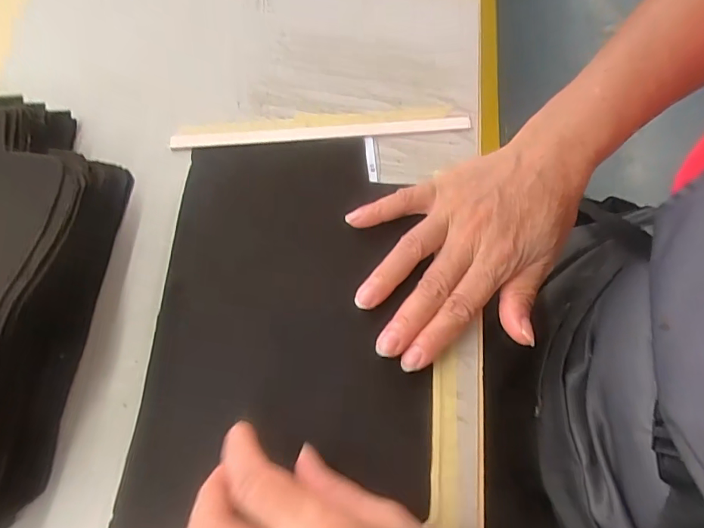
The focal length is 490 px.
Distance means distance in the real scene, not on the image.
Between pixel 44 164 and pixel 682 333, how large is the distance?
377 mm

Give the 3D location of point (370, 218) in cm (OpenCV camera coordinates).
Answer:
(1.3, -3.0, 32.9)

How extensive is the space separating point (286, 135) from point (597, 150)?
21.0 cm

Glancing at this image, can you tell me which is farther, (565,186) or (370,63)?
(370,63)

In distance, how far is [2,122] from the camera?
311mm

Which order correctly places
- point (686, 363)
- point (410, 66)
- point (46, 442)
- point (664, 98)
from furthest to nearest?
point (410, 66)
point (664, 98)
point (46, 442)
point (686, 363)

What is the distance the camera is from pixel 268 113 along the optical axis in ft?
1.210

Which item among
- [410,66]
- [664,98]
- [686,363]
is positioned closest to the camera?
[686,363]

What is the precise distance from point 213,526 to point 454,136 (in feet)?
0.947

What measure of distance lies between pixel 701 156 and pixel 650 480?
18.9 centimetres

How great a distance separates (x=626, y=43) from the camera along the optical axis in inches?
12.88

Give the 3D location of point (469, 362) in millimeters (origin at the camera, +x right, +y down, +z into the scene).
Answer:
(73, 61, 304)

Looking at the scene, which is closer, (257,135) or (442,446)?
(442,446)

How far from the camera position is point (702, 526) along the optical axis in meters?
0.255

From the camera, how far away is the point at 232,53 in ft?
1.274

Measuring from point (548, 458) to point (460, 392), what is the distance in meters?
0.112

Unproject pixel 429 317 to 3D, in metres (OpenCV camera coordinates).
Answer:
(0.048, 0.033, 0.300)

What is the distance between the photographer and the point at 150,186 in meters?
0.350

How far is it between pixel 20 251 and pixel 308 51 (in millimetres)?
246

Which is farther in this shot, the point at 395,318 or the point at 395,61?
the point at 395,61

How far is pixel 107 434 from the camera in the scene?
28.8 centimetres

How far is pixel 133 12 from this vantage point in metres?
0.434

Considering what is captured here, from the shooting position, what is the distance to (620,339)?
32.8 cm
